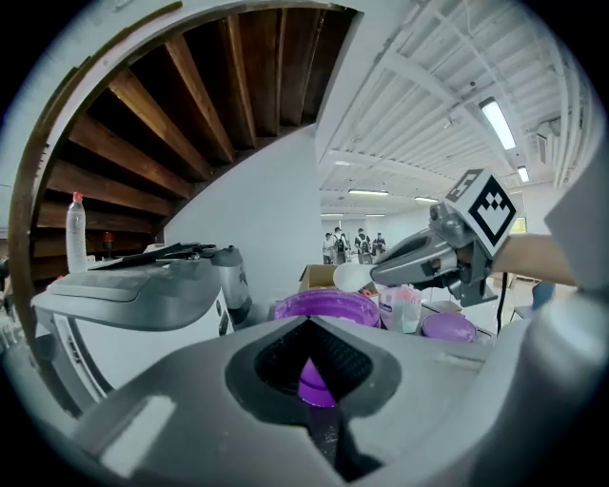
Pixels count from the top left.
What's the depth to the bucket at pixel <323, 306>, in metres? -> 0.288 metres
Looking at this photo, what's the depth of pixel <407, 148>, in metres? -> 1.846 metres
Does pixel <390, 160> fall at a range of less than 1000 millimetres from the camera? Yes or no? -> no
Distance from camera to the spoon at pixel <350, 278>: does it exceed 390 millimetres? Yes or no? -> no
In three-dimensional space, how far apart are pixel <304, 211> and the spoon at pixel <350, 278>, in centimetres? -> 131.7 centimetres
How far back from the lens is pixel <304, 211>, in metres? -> 1.454 metres
